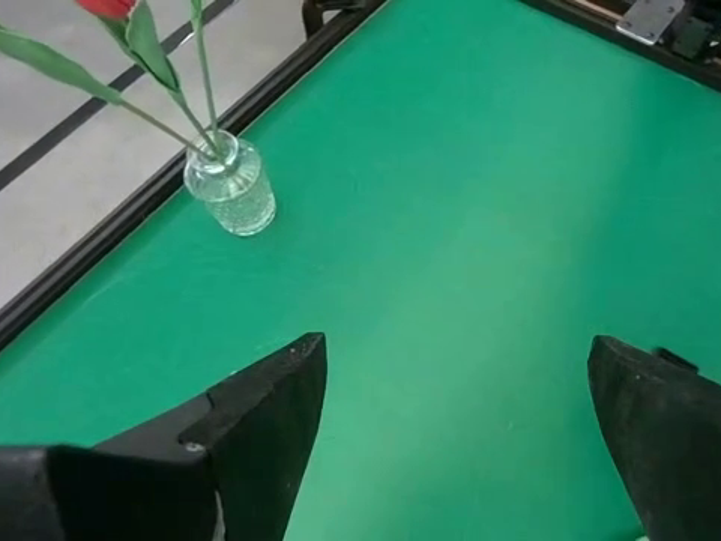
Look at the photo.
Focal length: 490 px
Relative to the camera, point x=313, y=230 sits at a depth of 0.512 metres.
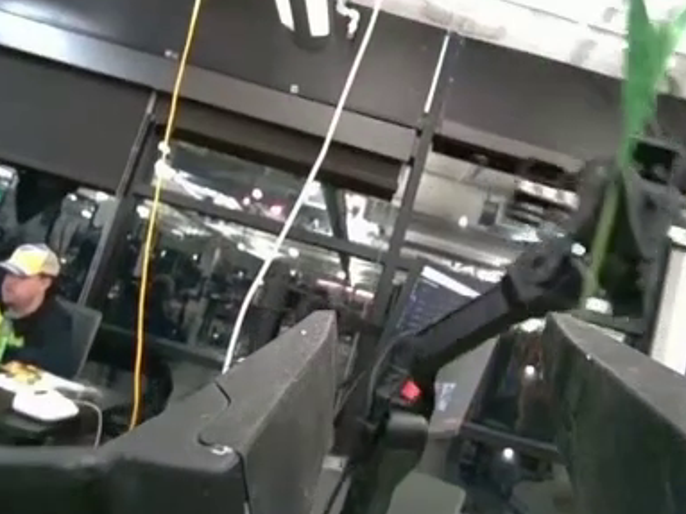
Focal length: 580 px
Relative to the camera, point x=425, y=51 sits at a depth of 3.442 metres.
